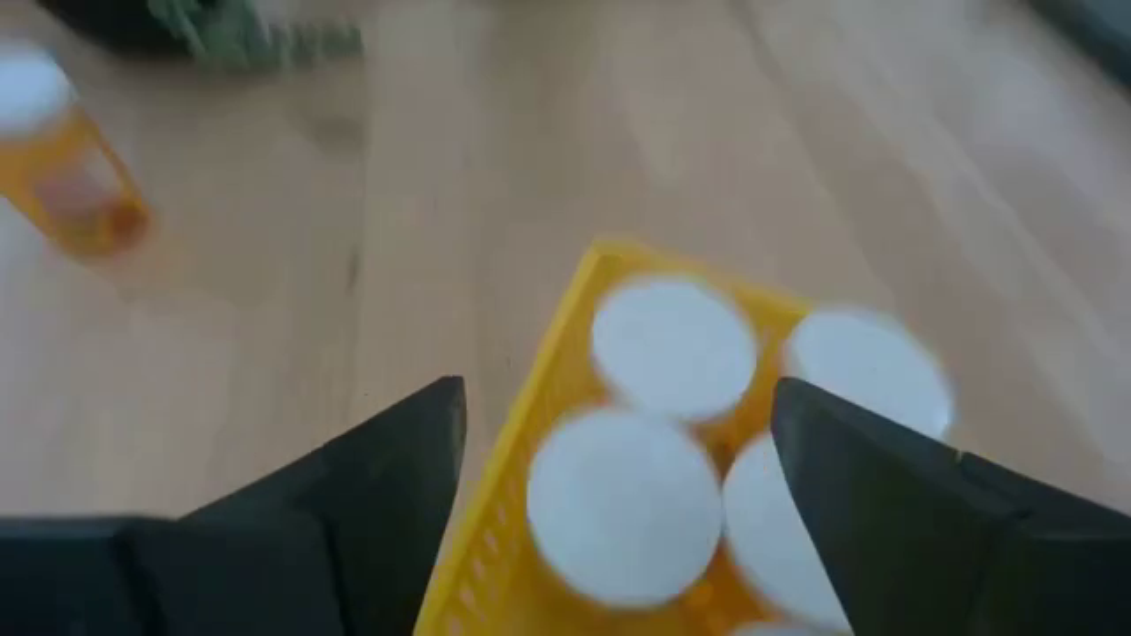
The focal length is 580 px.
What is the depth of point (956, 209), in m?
0.298
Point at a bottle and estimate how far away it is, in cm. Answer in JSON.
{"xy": [68, 186], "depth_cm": 21.6}
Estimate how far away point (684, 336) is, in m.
0.152
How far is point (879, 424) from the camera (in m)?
0.083
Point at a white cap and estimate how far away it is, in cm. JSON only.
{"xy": [622, 486], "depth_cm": 12.6}
